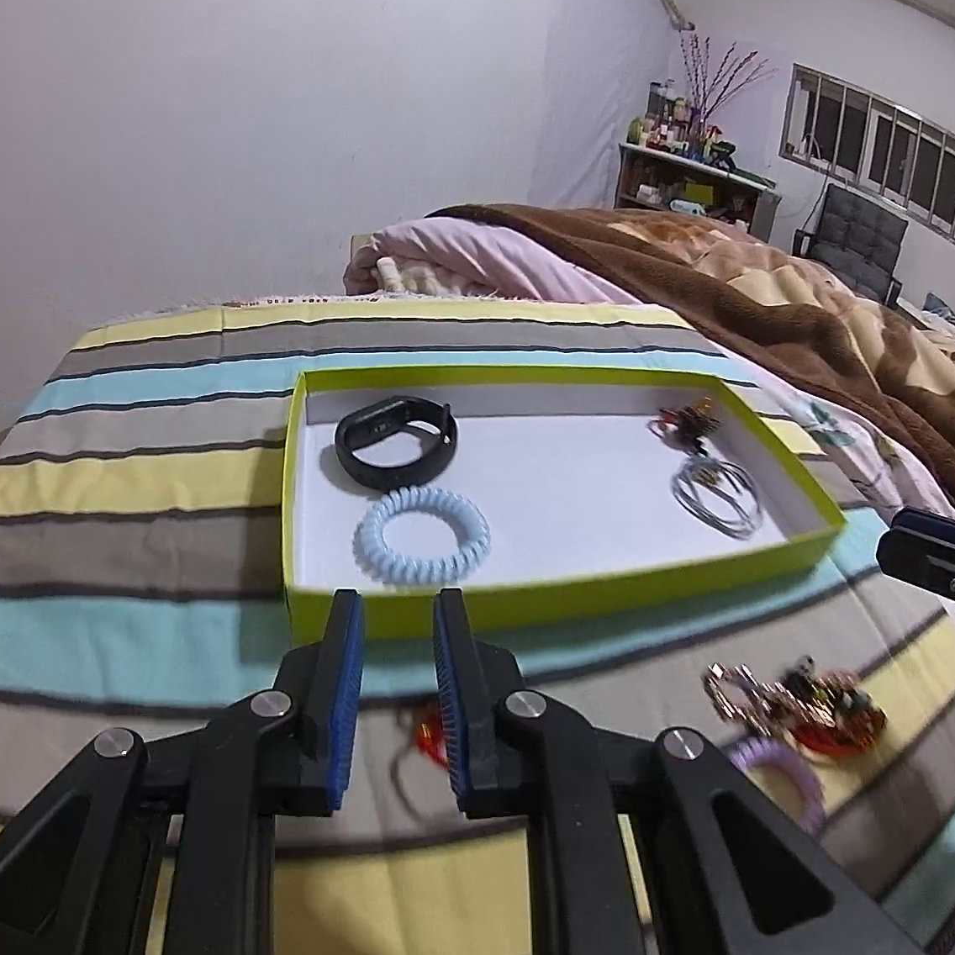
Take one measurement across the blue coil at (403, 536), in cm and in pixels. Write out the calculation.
True span ~ 5.8 cm
Opposite edges: (355, 536), (489, 536)
Span in pixels = 489 - 355 = 134 px
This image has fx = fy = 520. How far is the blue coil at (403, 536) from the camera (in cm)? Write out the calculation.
Distance = focal length * true span / span in pixels = 520 * 5.8 / 134 = 22.5 cm
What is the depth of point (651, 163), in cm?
199.1
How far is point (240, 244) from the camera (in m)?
1.182
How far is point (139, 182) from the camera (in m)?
0.924
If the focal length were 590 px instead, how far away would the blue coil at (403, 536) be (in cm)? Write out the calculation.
Distance = focal length * true span / span in pixels = 590 * 5.8 / 134 = 25.5 cm
